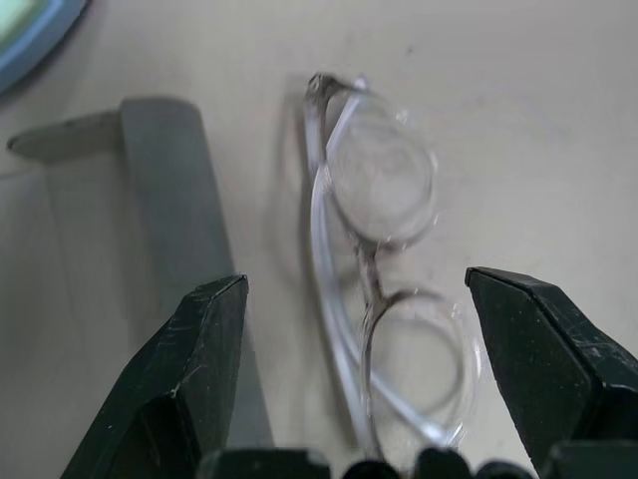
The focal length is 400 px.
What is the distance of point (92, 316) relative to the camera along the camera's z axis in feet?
0.40

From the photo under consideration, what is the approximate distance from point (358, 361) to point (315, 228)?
4.5cm

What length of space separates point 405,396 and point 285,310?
0.153 ft

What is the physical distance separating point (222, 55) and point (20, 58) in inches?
2.52

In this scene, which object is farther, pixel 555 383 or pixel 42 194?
pixel 42 194

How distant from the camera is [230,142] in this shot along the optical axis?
0.447ft

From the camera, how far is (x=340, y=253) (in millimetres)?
124

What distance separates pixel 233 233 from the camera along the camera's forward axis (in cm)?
13.2

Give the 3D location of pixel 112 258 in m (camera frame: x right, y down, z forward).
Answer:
(-0.066, 0.006, 0.124)

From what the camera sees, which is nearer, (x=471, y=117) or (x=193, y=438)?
(x=193, y=438)

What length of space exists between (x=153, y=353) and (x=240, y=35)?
12.1 centimetres

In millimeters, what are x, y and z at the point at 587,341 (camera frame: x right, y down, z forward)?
(45, 17, 65)

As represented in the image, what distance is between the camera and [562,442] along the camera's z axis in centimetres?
6.6

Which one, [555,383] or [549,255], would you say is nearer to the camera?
[555,383]

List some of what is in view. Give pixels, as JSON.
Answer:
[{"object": "glasses", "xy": [385, 300]}]

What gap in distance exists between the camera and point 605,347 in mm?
64

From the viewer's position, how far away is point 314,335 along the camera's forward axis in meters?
0.13

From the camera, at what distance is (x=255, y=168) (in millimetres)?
136
